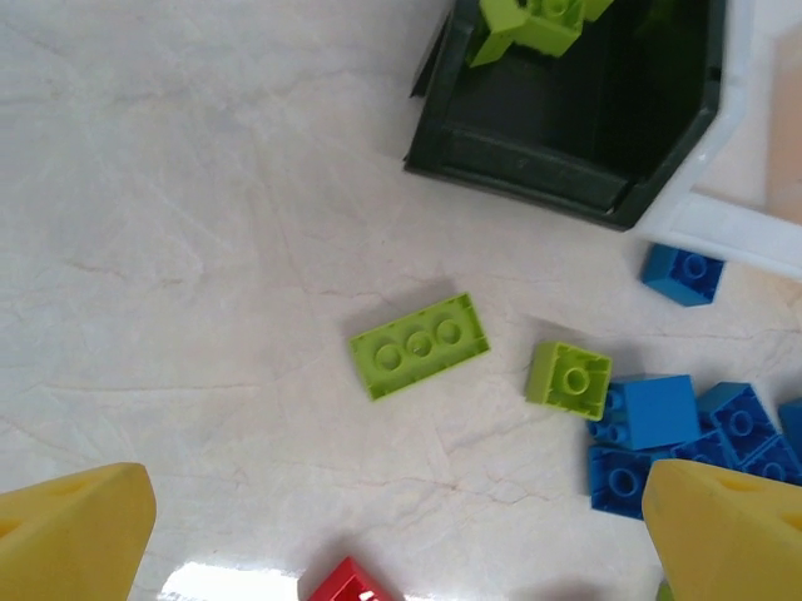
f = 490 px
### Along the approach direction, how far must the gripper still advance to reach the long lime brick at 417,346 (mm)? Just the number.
137

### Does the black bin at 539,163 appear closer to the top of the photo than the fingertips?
yes

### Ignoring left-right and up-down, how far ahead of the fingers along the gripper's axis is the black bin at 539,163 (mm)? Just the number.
160

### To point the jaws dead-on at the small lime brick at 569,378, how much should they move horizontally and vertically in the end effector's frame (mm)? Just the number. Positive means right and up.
+87, -70

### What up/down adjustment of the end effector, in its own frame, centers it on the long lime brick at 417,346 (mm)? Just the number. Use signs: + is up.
-52

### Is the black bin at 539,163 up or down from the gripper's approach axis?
up

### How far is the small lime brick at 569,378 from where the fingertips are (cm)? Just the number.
17.6

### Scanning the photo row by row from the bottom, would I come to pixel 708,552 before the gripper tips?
yes

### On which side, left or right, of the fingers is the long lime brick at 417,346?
right

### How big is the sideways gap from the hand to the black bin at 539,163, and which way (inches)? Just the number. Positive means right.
+2.6

